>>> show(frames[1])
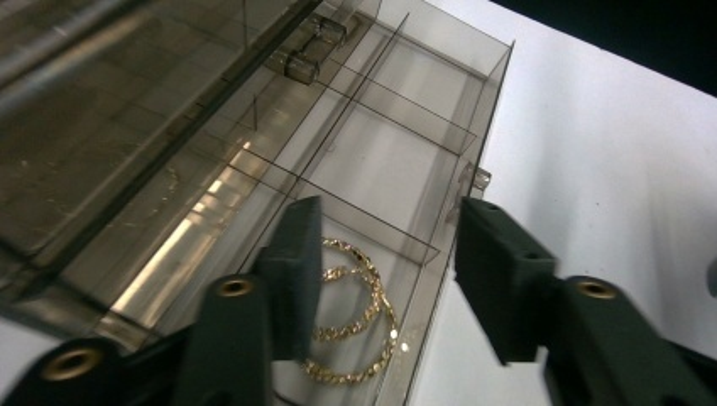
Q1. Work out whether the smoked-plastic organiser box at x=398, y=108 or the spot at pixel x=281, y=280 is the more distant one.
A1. the smoked-plastic organiser box at x=398, y=108

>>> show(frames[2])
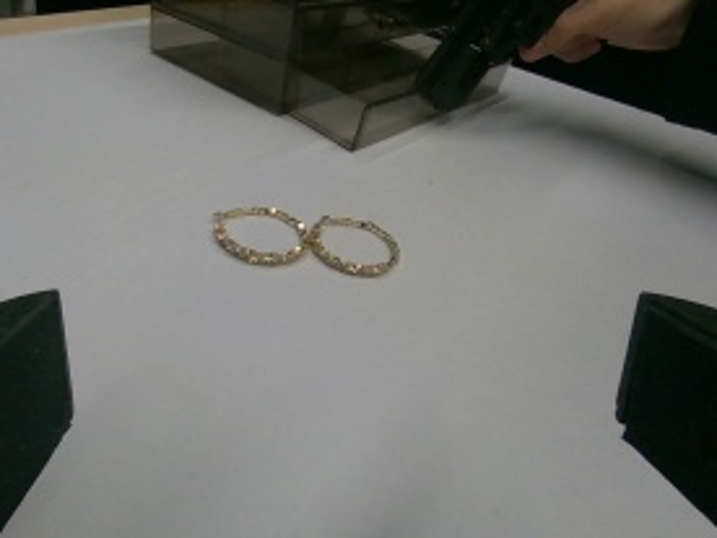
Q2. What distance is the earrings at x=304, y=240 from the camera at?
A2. 26.6 cm

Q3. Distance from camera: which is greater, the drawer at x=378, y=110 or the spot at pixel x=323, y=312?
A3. the drawer at x=378, y=110

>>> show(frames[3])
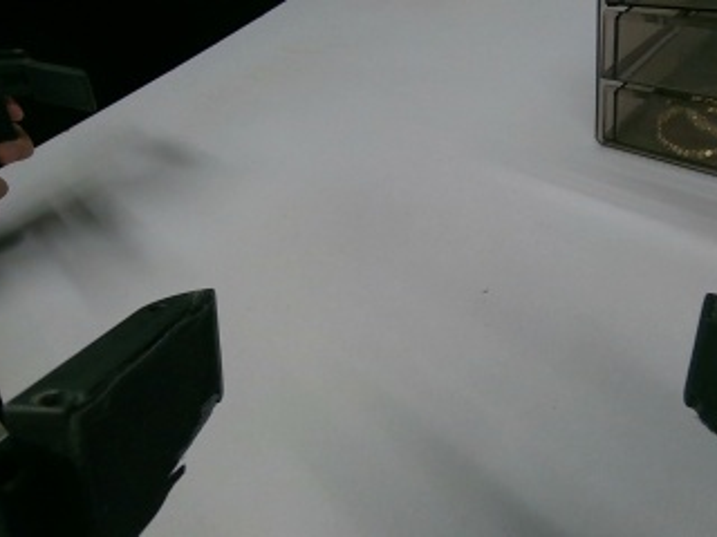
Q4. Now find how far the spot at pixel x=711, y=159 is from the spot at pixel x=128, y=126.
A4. 47.8 cm

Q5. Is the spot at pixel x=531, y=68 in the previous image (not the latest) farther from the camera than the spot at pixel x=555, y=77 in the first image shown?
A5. yes

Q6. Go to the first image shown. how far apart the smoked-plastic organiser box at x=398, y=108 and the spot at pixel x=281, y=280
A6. 15.5 cm

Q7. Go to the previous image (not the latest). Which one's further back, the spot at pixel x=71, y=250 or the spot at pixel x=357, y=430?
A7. the spot at pixel x=71, y=250

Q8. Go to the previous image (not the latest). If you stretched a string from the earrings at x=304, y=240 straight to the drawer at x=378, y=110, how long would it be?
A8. 12.9 cm

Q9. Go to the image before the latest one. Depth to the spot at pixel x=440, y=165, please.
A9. 36.9 cm

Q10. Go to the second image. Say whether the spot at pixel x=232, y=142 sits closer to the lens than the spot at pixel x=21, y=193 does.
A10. no

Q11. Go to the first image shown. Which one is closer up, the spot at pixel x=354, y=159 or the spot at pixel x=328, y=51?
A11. the spot at pixel x=328, y=51

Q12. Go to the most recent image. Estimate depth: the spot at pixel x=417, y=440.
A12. 17.4 cm

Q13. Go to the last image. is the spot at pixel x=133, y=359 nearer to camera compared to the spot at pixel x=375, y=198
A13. yes

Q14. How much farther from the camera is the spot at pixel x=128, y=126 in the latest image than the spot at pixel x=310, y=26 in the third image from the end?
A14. 35.2 cm

